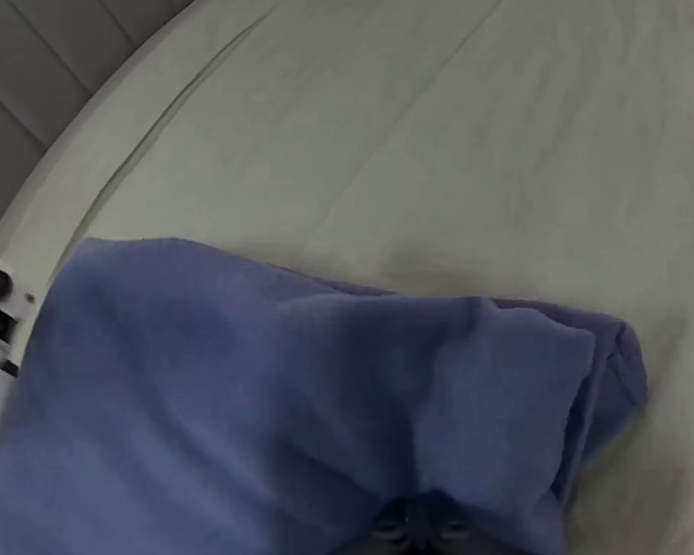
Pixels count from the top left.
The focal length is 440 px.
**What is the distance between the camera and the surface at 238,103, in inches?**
11.5 in or so.

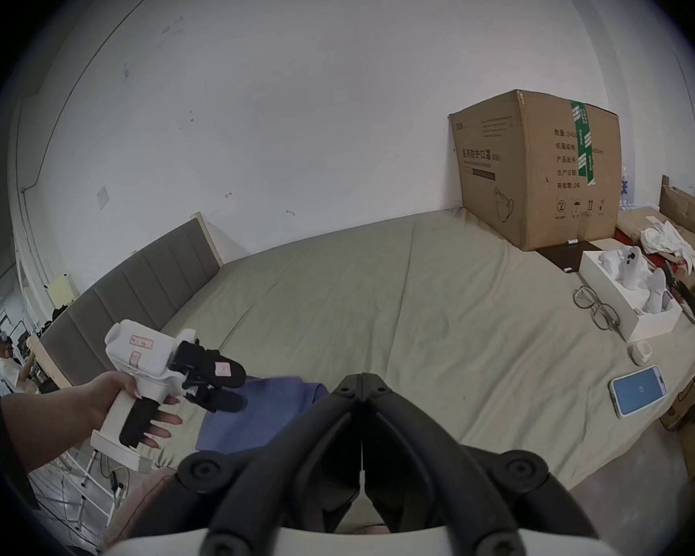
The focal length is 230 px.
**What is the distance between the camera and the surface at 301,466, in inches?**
1.9 in or so.

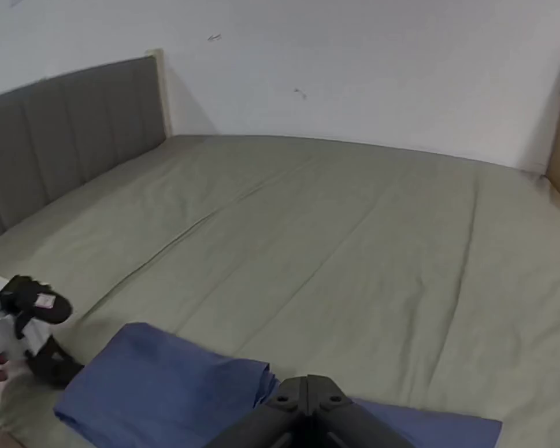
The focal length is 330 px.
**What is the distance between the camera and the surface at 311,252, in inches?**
21.8 in or so.

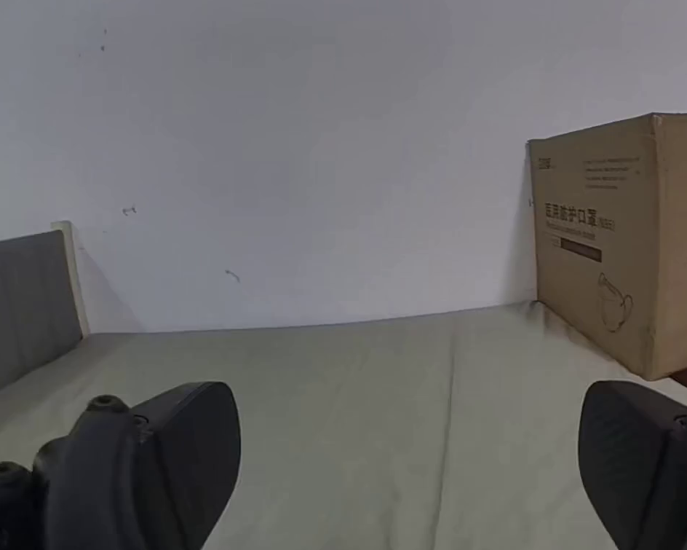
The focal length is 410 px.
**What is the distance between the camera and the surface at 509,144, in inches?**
43.8 in or so.

